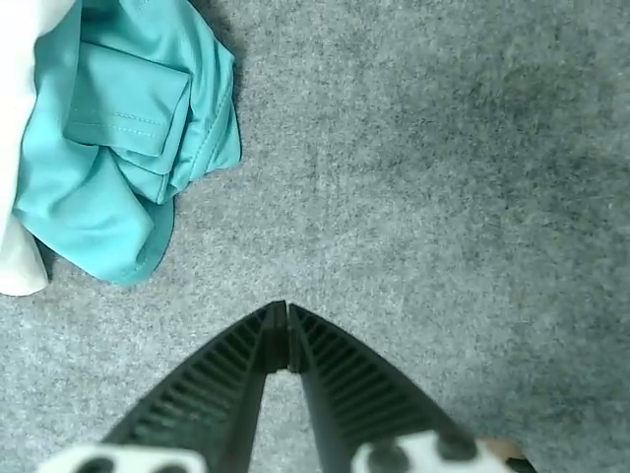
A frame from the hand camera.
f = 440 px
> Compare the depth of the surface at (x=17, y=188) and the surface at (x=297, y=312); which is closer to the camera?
surface at (x=297, y=312)
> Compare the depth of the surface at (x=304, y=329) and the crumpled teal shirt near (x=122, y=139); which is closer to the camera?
surface at (x=304, y=329)
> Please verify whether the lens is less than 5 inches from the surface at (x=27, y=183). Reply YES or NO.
NO
